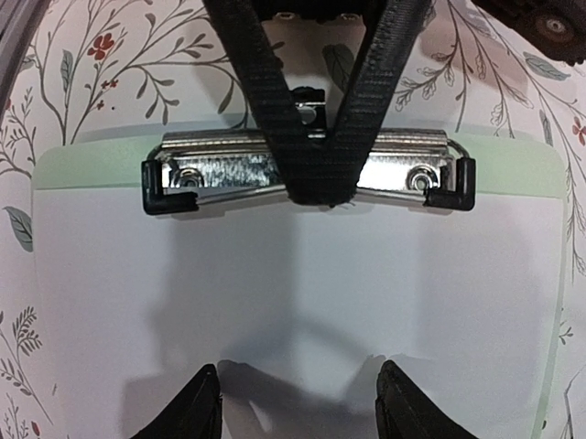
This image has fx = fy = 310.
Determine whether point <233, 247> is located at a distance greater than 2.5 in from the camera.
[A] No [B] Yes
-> [B]
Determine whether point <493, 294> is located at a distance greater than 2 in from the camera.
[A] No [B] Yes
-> [B]
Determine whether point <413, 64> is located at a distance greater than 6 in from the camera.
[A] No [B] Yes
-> [A]
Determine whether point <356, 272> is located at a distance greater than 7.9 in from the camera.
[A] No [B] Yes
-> [A]
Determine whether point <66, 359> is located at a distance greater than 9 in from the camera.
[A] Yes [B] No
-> [B]
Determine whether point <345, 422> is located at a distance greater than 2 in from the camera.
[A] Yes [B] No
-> [A]
